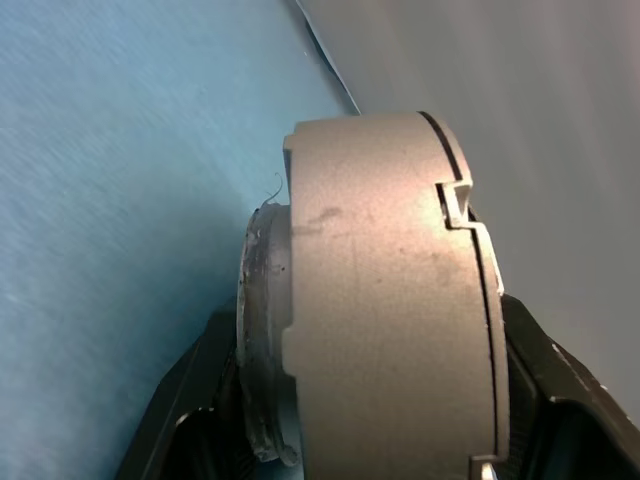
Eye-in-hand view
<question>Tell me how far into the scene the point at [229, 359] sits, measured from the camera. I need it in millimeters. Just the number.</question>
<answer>73</answer>
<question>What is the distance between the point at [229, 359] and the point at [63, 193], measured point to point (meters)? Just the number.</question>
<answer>0.056</answer>
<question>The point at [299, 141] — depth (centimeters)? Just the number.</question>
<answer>7.5</answer>
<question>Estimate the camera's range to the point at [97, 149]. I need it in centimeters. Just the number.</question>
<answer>10.2</answer>
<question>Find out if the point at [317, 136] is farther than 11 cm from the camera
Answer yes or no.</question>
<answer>no</answer>
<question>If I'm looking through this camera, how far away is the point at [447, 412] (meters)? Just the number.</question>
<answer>0.059</answer>
